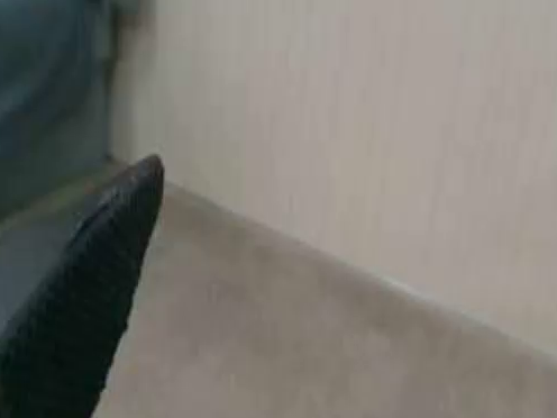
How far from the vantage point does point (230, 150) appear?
1056mm

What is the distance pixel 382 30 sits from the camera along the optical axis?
82.8cm

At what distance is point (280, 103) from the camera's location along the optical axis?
968 millimetres

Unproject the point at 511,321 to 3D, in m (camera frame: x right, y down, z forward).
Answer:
(0.381, 0.140, 0.860)

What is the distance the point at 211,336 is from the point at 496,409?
16.52 inches

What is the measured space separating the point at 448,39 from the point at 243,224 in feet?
1.557

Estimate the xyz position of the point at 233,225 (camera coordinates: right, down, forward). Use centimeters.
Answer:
(-8.2, 2.2, 105.3)

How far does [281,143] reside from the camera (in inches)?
38.99

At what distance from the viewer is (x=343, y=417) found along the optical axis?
73.1 centimetres

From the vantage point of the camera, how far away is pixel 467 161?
0.818m

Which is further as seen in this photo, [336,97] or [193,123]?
[193,123]

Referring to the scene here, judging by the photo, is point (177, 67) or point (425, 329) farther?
point (177, 67)

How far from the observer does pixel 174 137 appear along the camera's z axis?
3.674 ft

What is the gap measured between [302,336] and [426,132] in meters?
0.306

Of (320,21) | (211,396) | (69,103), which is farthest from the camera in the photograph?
(69,103)

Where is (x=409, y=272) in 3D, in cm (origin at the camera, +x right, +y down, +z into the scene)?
(22.7, 8.3, 93.2)

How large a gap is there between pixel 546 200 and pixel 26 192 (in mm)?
880

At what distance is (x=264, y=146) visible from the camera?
3.326 ft

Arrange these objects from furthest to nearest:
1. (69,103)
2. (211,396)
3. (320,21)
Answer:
(69,103) → (320,21) → (211,396)

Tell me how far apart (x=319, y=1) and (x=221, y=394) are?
0.471m

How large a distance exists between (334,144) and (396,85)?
144mm

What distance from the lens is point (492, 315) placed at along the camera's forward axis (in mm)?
876

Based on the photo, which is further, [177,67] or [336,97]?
[177,67]
